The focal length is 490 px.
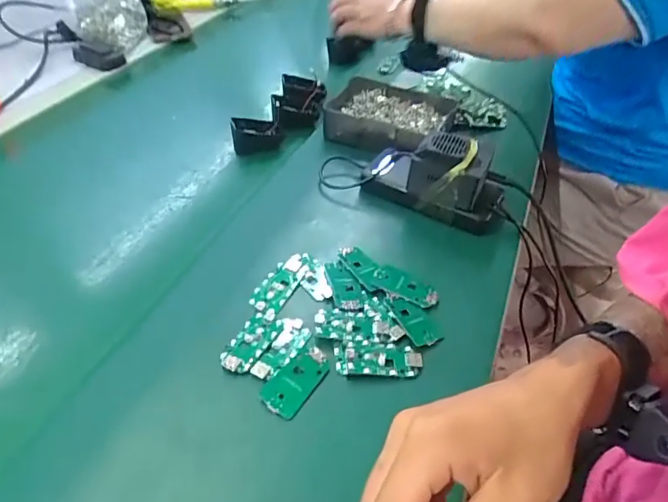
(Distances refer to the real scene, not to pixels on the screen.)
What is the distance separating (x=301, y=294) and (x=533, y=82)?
2.063 ft

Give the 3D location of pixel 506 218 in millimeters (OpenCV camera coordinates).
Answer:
(192, -36, 548)

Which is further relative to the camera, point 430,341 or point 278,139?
point 278,139

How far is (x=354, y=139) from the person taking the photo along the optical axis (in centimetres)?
64.5

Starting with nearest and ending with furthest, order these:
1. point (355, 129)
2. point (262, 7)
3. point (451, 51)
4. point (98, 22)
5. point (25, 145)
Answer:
1. point (355, 129)
2. point (451, 51)
3. point (25, 145)
4. point (98, 22)
5. point (262, 7)

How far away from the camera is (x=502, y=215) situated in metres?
0.547

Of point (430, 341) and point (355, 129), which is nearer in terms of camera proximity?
point (430, 341)

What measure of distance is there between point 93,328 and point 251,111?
96.1 cm

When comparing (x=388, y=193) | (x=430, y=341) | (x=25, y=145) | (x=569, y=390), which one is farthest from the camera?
(x=25, y=145)

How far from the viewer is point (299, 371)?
1.322 feet

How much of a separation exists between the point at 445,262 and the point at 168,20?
3.135ft

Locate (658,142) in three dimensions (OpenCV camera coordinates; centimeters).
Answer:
(47.5, -15.8, 72.0)

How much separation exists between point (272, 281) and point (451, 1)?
491 millimetres

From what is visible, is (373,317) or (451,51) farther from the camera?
(451,51)

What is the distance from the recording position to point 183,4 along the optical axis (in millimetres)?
1137

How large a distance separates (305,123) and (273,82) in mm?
992

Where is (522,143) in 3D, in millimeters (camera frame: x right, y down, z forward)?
(287, -163, 751)

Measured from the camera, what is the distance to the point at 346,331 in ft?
1.413

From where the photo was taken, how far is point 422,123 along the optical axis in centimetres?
66.2

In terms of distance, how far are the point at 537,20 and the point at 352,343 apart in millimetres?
406

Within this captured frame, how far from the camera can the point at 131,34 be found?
3.051ft

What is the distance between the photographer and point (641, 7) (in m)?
0.532

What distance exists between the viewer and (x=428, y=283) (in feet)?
1.587
